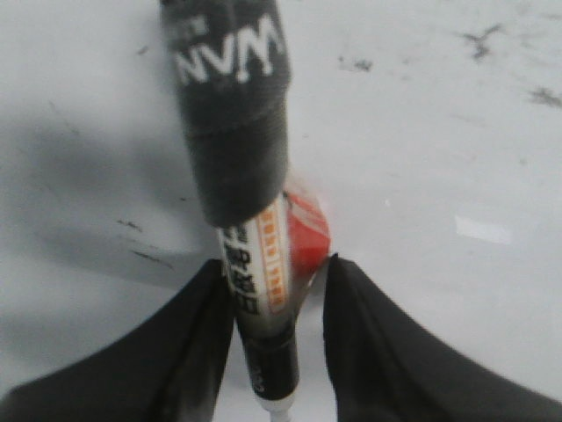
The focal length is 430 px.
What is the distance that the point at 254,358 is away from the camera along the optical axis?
0.11 metres

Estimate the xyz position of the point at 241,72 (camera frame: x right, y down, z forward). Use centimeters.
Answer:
(-0.7, -1.9, 6.9)

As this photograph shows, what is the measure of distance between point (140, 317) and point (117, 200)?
59 mm

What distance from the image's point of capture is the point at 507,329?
0.462ft

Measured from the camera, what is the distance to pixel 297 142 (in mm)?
110

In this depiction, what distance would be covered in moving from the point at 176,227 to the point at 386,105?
2.77 inches

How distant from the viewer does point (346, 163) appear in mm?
112

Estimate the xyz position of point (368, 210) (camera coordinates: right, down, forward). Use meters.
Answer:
(0.024, 0.005, 0.121)

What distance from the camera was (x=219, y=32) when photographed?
0.07 metres

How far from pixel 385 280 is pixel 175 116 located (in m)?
0.08

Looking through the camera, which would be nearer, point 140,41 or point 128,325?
point 140,41

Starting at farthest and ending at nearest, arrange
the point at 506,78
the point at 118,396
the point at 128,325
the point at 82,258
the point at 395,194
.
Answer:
the point at 128,325
the point at 82,258
the point at 395,194
the point at 506,78
the point at 118,396

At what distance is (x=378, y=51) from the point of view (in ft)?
0.31

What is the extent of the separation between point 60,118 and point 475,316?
136 mm

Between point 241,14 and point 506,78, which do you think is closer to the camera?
point 241,14

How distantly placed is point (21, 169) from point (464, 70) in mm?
121

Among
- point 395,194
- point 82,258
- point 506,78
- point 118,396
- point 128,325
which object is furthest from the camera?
point 128,325

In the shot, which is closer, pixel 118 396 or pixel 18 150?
pixel 118 396

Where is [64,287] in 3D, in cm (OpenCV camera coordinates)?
(-8.0, 3.6, 16.1)

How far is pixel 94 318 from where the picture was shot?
0.17 m

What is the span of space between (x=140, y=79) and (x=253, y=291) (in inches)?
2.22

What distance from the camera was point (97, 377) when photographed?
0.06 meters

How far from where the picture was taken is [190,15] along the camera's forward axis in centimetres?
6.5
